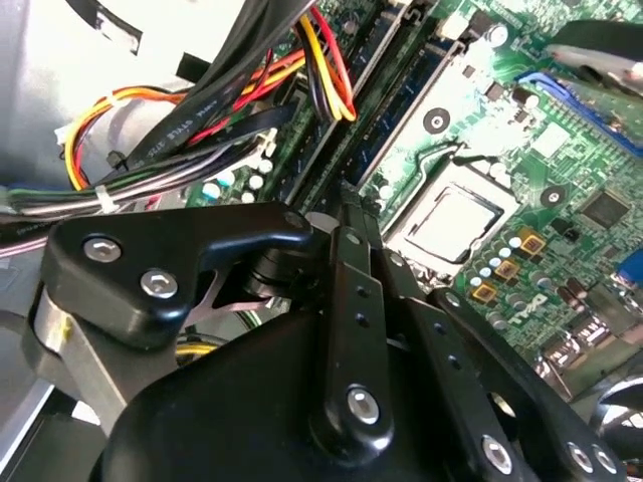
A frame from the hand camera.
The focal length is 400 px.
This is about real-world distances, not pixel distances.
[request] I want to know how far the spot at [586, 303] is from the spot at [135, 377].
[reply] Around 9.9 inches
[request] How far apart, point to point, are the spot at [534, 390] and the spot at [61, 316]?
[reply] Around 4.0 inches
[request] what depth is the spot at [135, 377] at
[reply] Around 2.6 inches
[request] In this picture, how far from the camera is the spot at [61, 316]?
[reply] Around 2.8 inches
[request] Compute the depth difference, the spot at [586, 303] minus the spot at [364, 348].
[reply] Around 6.2 inches
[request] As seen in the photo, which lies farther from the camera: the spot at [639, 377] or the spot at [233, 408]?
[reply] The spot at [639, 377]
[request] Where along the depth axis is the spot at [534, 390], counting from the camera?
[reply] Around 3.6 inches
